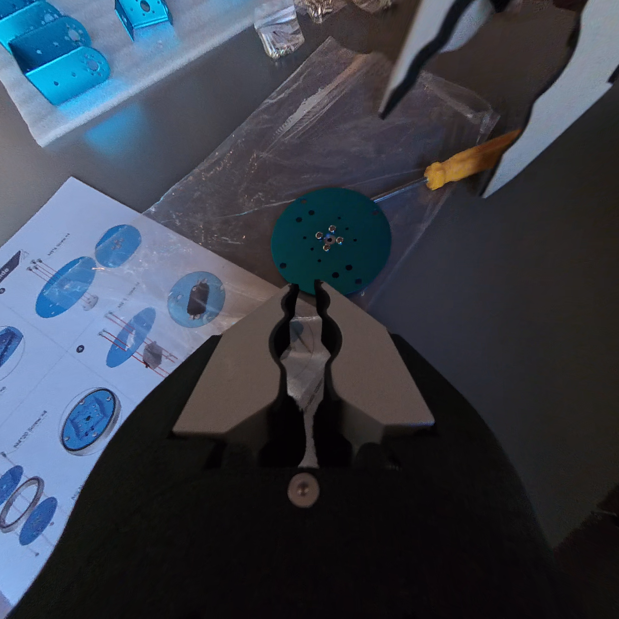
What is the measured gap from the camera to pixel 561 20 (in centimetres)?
22.1

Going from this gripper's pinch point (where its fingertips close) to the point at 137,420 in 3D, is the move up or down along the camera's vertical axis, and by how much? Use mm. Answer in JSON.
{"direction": "down", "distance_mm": 43}

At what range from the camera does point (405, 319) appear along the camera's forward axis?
15.9cm

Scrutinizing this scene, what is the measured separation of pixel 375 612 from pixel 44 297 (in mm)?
253

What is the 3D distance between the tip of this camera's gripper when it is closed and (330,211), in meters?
0.062

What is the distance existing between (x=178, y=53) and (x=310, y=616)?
380 millimetres

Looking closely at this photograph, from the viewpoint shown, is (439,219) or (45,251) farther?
(45,251)

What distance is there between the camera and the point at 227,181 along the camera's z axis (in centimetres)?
20.2

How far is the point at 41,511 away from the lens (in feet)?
0.468

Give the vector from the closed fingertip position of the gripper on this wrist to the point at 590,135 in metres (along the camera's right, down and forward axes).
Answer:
(0.200, -0.109, 0.033)

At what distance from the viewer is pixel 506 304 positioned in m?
0.156

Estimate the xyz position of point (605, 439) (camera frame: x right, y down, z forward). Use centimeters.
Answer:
(15.1, 6.6, 13.2)

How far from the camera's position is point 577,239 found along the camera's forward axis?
164 millimetres

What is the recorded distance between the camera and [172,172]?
0.210 meters

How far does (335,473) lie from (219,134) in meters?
0.257

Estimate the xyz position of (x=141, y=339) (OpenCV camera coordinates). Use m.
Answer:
(-0.110, 0.020, 0.170)

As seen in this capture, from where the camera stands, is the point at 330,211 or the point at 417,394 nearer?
the point at 417,394

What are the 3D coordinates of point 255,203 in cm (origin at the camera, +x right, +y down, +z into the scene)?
(-4.1, -7.9, 19.4)

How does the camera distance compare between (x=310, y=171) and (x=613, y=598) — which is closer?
(x=613, y=598)

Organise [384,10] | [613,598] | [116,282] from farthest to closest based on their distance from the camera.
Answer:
[384,10] > [116,282] > [613,598]

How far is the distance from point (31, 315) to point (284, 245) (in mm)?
183

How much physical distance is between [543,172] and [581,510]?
20.2 centimetres

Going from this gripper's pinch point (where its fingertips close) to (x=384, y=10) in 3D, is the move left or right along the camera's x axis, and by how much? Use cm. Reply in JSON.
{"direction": "right", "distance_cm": 7.1}

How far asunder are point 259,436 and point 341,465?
0.091 metres

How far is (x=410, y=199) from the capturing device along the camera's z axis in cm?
18.3

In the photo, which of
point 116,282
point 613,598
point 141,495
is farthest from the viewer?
point 116,282

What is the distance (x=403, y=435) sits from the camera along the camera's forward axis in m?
0.064
